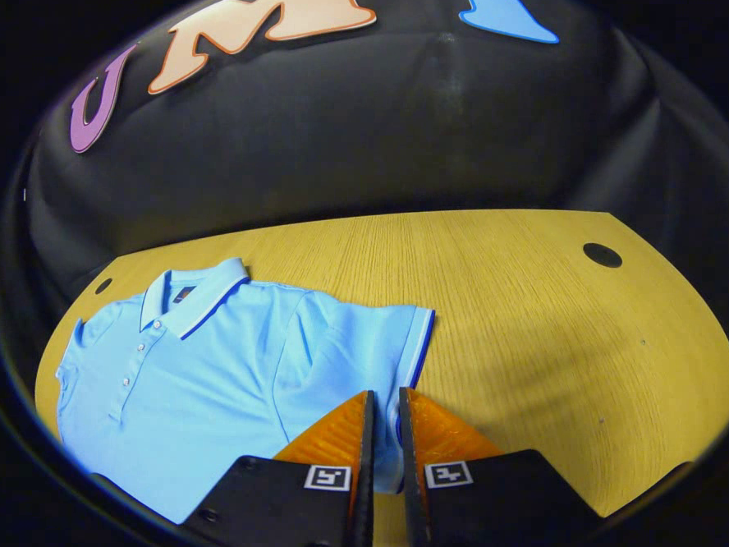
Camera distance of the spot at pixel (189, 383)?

6.2 in

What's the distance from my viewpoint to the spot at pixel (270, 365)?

6.7 in

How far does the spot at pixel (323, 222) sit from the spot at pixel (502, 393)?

13.1 in

